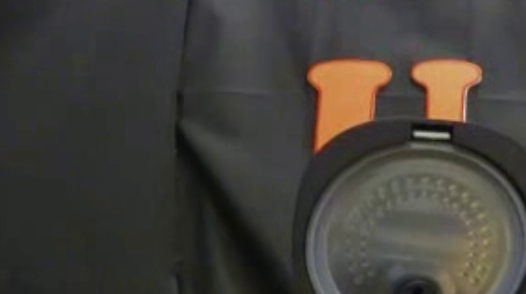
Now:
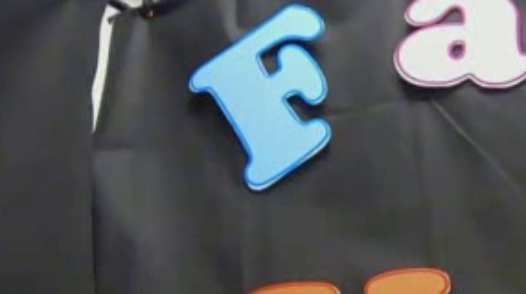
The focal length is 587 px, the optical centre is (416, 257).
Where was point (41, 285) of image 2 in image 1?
[138, 47]
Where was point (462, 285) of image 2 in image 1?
[491, 79]
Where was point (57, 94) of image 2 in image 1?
out of view
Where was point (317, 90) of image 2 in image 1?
out of view
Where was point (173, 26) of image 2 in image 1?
out of view
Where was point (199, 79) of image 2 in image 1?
out of view
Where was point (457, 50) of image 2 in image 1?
out of view
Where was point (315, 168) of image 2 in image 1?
out of view
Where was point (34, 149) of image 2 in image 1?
out of view
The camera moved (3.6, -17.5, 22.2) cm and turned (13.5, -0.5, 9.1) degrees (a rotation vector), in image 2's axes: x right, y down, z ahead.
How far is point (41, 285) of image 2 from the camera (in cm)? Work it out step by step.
Same point in image 1: (138, 47)
Lens distortion: too large to triangulate
Depth ≈ 78.1 cm
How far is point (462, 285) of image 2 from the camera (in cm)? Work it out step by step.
Same point in image 1: (491, 79)
Lens distortion: too large to triangulate
Depth ≈ 86.7 cm
